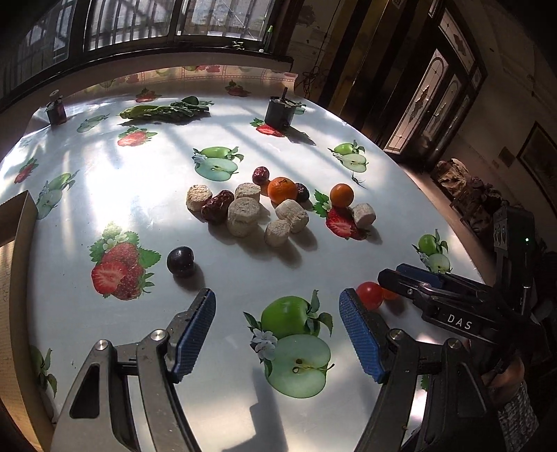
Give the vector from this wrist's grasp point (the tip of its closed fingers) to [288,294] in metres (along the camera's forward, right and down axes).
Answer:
(0.056, 0.010, 0.019)

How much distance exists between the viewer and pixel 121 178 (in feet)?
0.71

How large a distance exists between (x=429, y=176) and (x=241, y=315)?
3929mm

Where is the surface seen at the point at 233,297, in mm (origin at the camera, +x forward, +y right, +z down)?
(172, -37, 53)

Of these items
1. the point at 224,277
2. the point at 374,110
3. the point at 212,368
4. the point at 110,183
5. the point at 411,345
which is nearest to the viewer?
the point at 411,345

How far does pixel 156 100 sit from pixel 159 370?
1.919ft

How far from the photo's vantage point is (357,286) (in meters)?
0.21

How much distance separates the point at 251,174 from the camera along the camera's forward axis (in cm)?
28.2

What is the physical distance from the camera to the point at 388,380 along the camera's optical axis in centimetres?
4.9

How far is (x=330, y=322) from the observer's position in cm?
17.9

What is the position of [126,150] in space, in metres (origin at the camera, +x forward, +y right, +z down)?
(0.254, -0.236, -0.131)

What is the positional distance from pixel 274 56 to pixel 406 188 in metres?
1.22

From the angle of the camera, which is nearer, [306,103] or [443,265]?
[443,265]

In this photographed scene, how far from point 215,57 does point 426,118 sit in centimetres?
277.3

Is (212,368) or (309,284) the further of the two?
(309,284)

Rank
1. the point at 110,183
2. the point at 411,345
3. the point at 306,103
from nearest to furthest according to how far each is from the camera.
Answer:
1. the point at 411,345
2. the point at 110,183
3. the point at 306,103

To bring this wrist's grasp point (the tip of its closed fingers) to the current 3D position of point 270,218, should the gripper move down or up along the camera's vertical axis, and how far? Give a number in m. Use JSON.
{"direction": "up", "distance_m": 0.053}

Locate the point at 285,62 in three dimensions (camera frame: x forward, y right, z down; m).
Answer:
(1.038, 0.053, -1.095)

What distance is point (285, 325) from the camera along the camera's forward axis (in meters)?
0.17

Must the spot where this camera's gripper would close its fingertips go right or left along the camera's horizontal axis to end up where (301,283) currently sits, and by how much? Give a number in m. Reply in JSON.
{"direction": "right", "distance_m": 0.022}

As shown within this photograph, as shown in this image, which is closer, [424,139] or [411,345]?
[411,345]

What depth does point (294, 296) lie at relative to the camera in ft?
0.61

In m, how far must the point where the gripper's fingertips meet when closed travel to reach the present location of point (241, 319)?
0.05

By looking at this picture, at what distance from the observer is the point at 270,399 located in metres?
0.12

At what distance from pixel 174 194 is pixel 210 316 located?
174mm

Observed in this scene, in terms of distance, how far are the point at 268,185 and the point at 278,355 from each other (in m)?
0.20

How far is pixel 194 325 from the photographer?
0.267 feet
